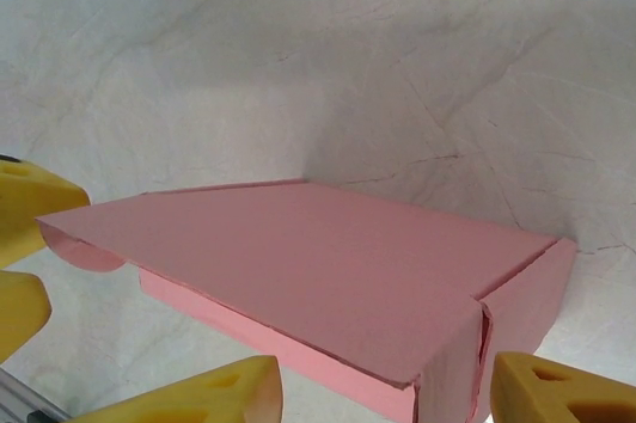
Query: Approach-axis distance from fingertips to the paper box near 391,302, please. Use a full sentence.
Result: Depth-wise, along the approach, the paper box near 391,302 lies in front of the fingers by 1.0 in.
